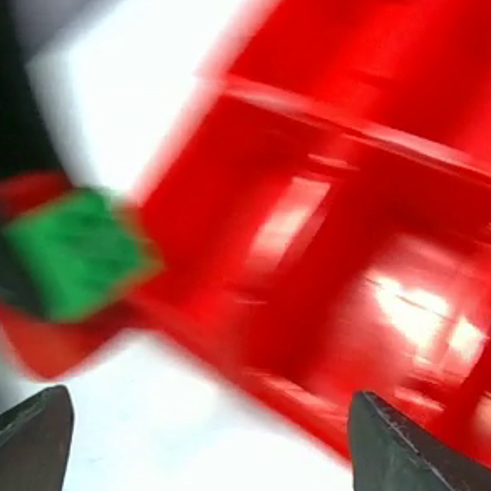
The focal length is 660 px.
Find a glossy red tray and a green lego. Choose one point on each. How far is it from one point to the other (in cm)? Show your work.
Glossy red tray: at (449, 193), depth: about 37.6 cm
Green lego: at (77, 247), depth: about 20.1 cm
Difference in the image plane: about 17.9 cm
Depth difference = 37.6 - 20.1 = 17.5 cm
Total distance = sqrt(difference in the image plane^2 + depth difference^2) = sqrt(17.9^2 + 17.5^2) = 25.0 cm
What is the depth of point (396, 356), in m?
0.421
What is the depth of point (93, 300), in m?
0.200
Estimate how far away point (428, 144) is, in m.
0.368
